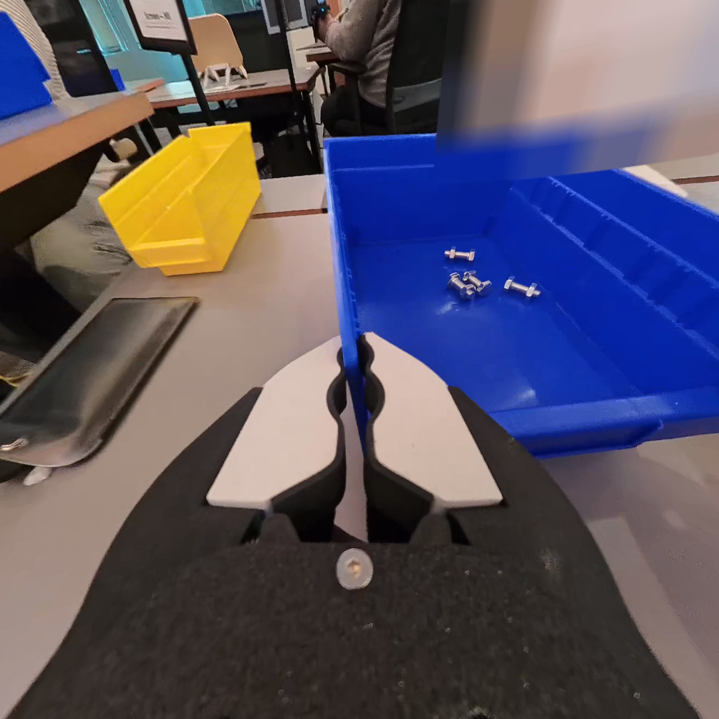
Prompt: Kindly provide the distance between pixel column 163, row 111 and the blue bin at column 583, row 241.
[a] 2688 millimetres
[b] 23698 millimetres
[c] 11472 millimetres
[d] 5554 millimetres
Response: [a] 2688 millimetres

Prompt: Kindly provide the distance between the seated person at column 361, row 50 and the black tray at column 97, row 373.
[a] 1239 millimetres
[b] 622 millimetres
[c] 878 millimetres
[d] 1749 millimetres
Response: [d] 1749 millimetres

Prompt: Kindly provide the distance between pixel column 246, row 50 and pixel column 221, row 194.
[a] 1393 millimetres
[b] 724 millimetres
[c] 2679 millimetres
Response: [c] 2679 millimetres

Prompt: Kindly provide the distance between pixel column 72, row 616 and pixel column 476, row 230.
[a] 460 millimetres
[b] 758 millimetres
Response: [a] 460 millimetres

